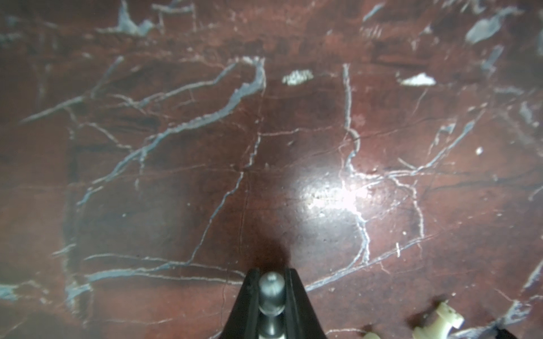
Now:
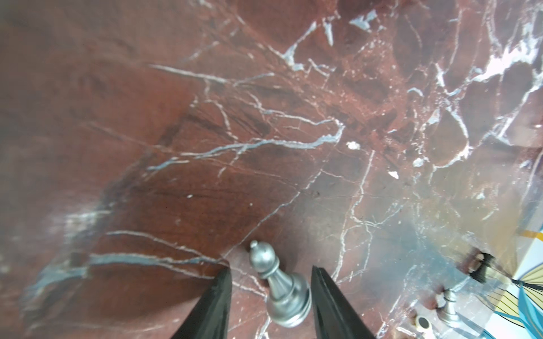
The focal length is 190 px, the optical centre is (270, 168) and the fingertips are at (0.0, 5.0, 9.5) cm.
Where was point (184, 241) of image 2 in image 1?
[145, 253]
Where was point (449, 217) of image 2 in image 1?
out of view
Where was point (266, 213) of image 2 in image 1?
[212, 207]
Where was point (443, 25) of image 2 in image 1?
out of view
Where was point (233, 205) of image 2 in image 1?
[170, 210]
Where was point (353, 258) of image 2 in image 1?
[390, 227]
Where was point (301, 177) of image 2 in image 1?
[234, 154]
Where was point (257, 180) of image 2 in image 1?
[180, 179]
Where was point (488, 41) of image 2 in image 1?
out of view
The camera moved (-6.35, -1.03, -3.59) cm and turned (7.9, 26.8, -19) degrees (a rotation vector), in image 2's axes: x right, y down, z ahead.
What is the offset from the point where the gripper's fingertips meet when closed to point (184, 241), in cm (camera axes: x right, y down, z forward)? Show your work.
Same point in image 1: (145, 253)
Lens distortion: small
With the camera's turn undone = (145, 253) rotated by (-7.9, -26.8, 19) degrees = (-150, 259)
Disparity in x = -150 − 184 = -334 px
Pixels from centre = -150 − 270 = -420 px
Depth = (focal length × move right − pixels from centre × move ahead) / disparity = (190 × (-6.35) − (-420) × (-3.59)) / (-334) = (-1206.5 − 1507.8) / (-334) = -2714.3 / (-334) = 8.1 cm
Right of the camera ≈ -3.7 cm
Down from the camera ≈ 2.9 cm
From the fingertips = (right, down, depth) − fingertips = (-3.7, 2.9, 8.1) − (0.0, 5.0, 9.5) = (-3.7, -2.1, -1.4) cm
Between the fingers? no
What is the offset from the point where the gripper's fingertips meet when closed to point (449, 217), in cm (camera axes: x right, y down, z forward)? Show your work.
Same point in image 1: out of view, so can't triangulate
Depth by eye ≈ 19.9 cm
Right of the camera ≈ 18.8 cm
Down from the camera ≈ 4.8 cm
From the fingertips = (right, down, depth) − fingertips = (18.8, 4.8, 19.9) − (0.0, 5.0, 9.5) = (18.8, -0.2, 10.4) cm
Between the fingers? no
